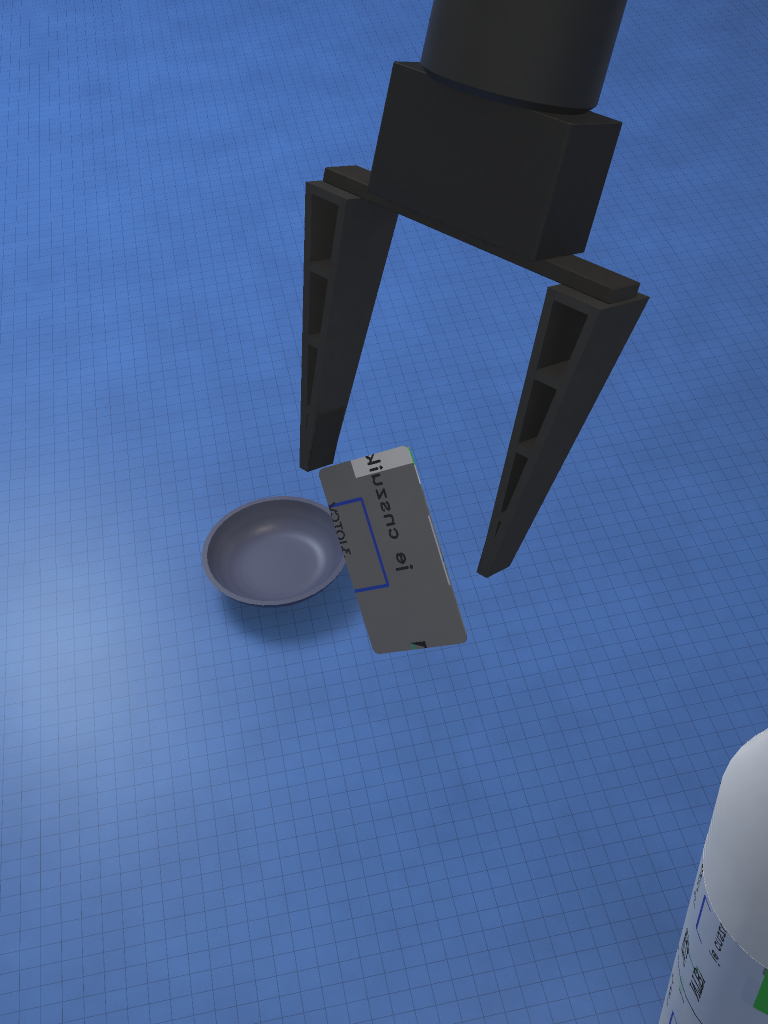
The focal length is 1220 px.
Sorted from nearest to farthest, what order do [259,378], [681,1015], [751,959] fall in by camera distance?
1. [751,959]
2. [681,1015]
3. [259,378]

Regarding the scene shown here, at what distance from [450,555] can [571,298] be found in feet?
1.015

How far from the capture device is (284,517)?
28.56 inches

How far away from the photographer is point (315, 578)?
2.287 feet

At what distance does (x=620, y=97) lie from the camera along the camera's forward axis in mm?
1081

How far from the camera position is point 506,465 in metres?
0.458

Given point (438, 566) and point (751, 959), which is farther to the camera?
point (438, 566)

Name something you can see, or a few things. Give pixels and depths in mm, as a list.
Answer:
- bowl (273,552): 713 mm

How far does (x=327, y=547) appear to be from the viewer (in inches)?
27.95

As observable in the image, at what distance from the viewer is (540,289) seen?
0.887 metres

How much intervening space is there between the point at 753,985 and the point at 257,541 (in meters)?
0.405

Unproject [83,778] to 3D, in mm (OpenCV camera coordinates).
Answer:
(-152, 135, 617)

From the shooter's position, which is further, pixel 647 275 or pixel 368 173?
pixel 647 275

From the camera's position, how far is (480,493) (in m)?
0.744

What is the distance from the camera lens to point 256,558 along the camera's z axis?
0.711 m

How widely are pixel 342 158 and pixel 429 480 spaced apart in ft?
1.313

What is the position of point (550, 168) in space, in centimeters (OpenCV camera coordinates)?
(5.6, -11.5, 40.9)

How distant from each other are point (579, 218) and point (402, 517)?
0.146m
